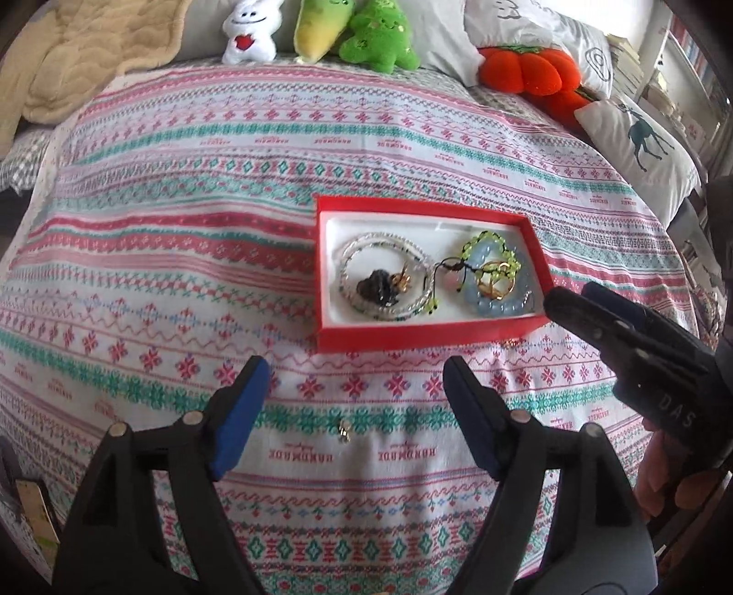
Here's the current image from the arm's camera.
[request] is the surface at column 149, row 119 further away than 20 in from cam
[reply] no
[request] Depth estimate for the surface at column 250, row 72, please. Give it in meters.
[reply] 0.304 m
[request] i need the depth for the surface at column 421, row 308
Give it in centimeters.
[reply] 17.3 cm
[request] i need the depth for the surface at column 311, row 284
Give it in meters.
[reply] 0.218 m
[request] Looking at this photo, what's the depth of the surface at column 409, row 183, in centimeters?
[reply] 26.8 cm
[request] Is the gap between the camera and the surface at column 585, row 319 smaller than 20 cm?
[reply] yes
